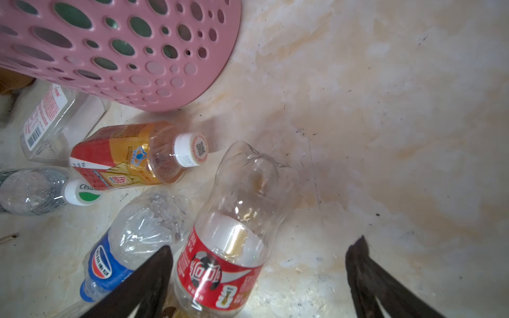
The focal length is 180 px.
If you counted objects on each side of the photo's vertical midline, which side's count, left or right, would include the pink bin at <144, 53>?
Left
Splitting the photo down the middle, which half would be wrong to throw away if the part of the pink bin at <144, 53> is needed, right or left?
Left
